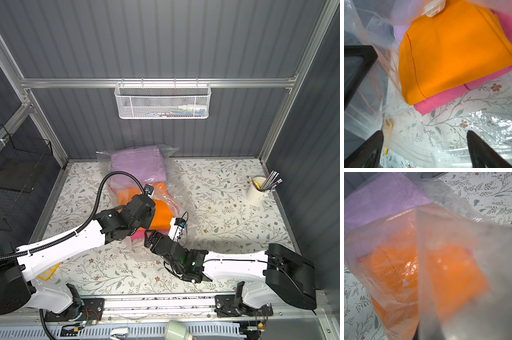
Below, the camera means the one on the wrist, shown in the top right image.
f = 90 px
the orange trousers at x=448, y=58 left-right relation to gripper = right
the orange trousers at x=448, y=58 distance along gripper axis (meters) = 0.094
